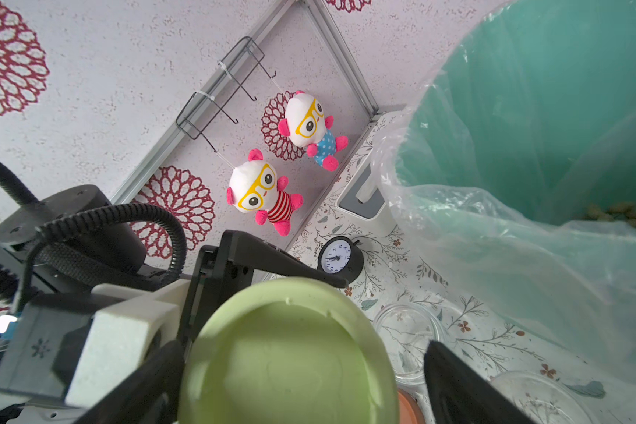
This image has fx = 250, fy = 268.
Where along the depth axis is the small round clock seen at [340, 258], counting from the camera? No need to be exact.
Somewhere near 0.49m.
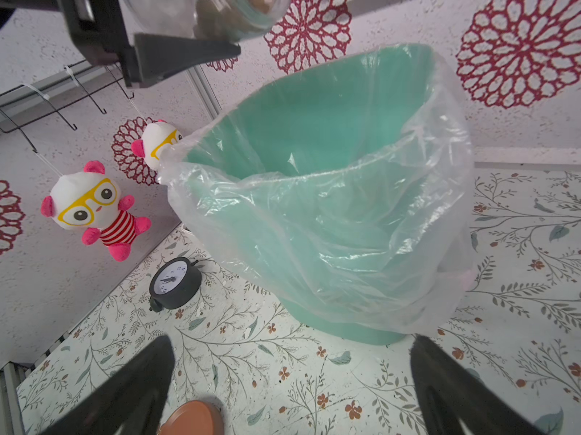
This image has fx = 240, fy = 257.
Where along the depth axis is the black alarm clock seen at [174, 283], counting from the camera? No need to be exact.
Somewhere near 0.46m.
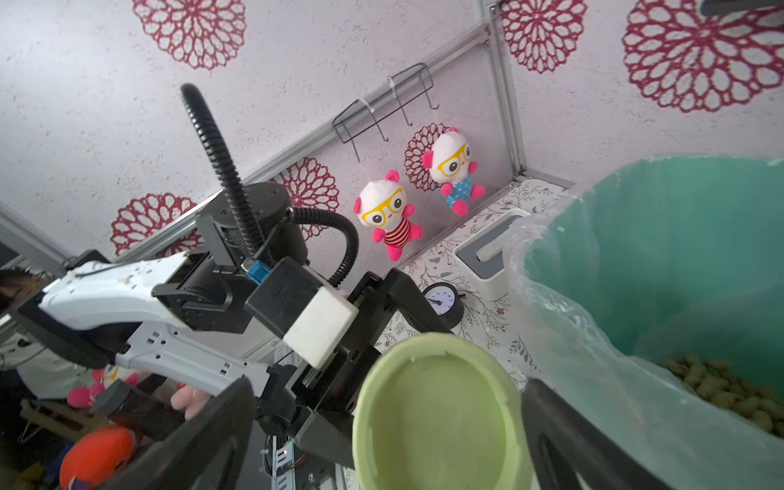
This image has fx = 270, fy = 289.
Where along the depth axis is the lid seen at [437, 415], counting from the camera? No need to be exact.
Somewhere near 0.12m.
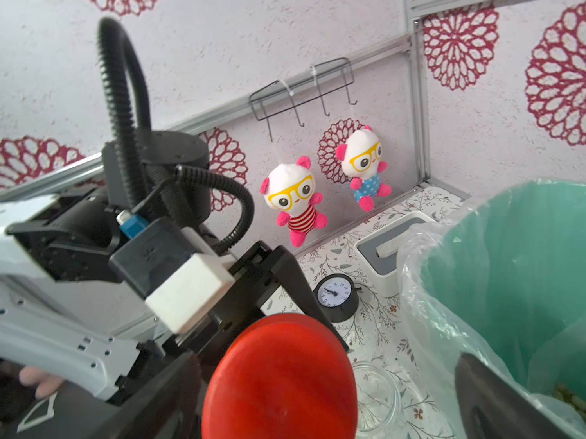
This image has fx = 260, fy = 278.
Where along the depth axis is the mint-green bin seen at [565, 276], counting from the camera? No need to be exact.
Somewhere near 0.30m.
